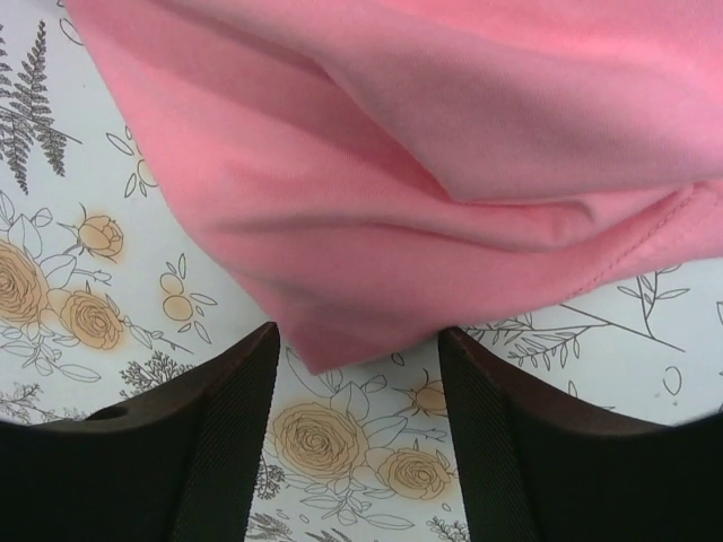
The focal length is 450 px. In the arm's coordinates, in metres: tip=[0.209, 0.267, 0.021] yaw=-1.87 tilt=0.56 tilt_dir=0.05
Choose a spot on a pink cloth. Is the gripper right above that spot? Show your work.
Pink cloth: pixel (402, 169)
Going straight down, the gripper lands at: (360, 327)
Error right in the picture ~ 0.014 m
Error up in the picture ~ 0.054 m
Picture right, in the arm's axes = (cos(yaw), sin(yaw)) = (cos(-1.87), sin(-1.87)) = (-0.295, -0.956)
Picture up, in the arm's axes = (-sin(yaw), cos(yaw)) = (0.956, -0.295)
Move = error right * picture right + error up * picture up = 0.014 * (-0.295, -0.956) + 0.054 * (0.956, -0.295) = (0.047, -0.029) m
Target = tip + move = (0.209, 0.267) + (0.047, -0.029) = (0.256, 0.238) m
Length of the move = sqrt(0.047**2 + (-0.029)**2) = 0.055 m
Lined up (within 0.02 m)? 0.055 >= 0.02, so no
